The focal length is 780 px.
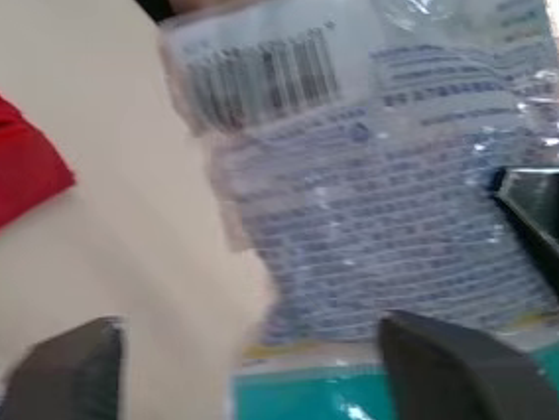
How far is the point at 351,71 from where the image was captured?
138 millimetres

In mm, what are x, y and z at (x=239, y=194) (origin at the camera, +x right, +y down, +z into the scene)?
(-7, -3, 139)

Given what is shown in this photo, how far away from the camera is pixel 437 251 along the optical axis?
0.455ft

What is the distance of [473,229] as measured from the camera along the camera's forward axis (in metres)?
0.139

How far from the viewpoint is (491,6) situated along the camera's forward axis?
0.143 m

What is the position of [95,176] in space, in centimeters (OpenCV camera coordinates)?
(-9.2, -1.7, 38.3)

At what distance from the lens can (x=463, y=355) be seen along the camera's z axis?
0.263 feet

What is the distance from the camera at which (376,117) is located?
13.8cm

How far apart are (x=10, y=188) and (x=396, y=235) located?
0.690ft

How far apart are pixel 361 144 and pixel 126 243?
239mm

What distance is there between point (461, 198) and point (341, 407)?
0.042 m

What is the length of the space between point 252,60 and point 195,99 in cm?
1.2

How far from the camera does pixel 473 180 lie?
0.139m

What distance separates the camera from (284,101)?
5.47 inches

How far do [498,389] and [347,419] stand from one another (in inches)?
2.77

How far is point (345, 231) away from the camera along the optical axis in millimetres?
138

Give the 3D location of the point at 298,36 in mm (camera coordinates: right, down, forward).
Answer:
(3, -30, 139)
